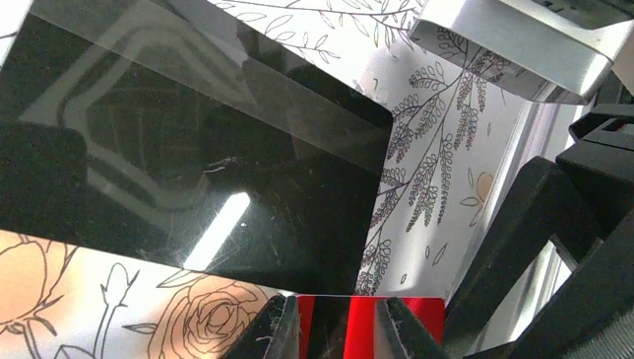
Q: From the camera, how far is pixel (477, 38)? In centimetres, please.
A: 8.5 cm
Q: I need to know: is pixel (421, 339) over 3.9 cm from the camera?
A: yes
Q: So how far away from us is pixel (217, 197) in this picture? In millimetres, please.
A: 91 mm
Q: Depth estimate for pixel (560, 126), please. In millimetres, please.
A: 181 mm
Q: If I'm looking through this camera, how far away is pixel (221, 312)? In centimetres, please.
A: 9.1 cm
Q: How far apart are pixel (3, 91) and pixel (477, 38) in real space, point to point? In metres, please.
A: 0.086 m
